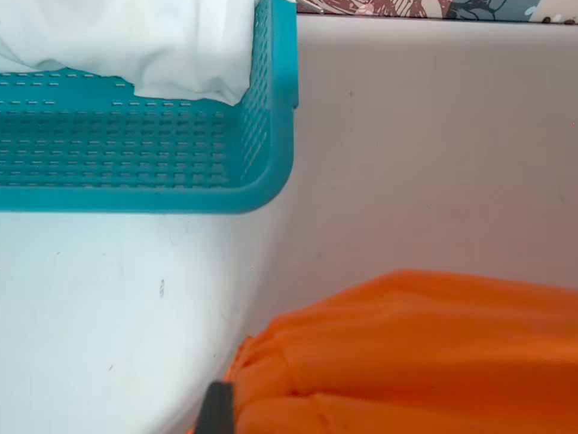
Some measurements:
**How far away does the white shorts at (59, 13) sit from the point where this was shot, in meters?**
Looks like 0.280 meters.

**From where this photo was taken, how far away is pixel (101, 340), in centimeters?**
Its depth is about 29.0 centimeters.

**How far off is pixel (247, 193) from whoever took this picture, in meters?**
Maybe 0.220 meters.

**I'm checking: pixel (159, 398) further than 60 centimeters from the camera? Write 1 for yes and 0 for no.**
0

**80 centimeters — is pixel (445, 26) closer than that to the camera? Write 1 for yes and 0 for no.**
1

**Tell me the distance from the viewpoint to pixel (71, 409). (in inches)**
10.9 inches or so.

